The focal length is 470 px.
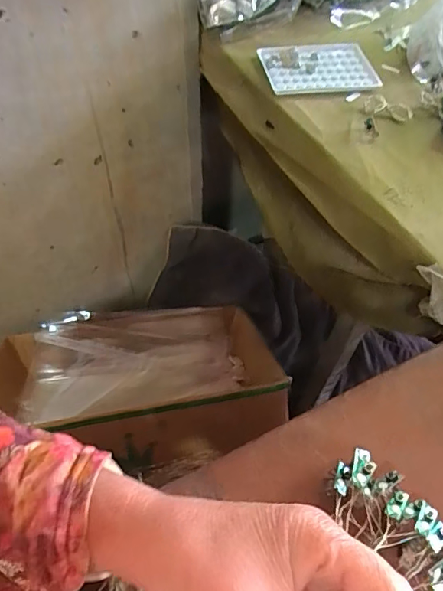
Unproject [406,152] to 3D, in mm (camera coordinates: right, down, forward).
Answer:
(193, -149, 492)

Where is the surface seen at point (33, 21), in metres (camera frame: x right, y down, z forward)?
(-0.208, -0.302, 0.529)

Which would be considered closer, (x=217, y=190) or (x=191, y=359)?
(x=191, y=359)

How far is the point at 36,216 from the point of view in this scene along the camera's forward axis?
696 mm

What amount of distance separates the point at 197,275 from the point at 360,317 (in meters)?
0.392

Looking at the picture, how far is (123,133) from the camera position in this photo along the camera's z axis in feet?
2.197

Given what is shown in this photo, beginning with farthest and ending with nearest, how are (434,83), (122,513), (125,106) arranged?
(125,106), (434,83), (122,513)

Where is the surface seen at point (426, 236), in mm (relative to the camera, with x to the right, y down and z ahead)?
(181, -52, 414)

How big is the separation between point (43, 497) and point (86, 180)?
553 mm

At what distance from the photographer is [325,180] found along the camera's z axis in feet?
1.603

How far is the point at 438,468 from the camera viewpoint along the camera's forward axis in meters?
0.338

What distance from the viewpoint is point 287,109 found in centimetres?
52.6

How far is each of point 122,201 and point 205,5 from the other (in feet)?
0.972

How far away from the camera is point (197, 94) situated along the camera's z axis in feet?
2.238

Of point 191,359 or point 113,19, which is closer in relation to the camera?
point 113,19

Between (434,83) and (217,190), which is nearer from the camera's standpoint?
(434,83)

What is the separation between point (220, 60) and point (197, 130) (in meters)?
0.123

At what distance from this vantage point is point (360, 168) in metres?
0.472

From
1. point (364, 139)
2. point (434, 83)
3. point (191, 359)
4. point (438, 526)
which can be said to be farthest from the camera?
point (191, 359)

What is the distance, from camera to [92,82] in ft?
1.966

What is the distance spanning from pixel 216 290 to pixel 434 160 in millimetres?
463

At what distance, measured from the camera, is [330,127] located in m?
0.508

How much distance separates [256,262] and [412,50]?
401 mm
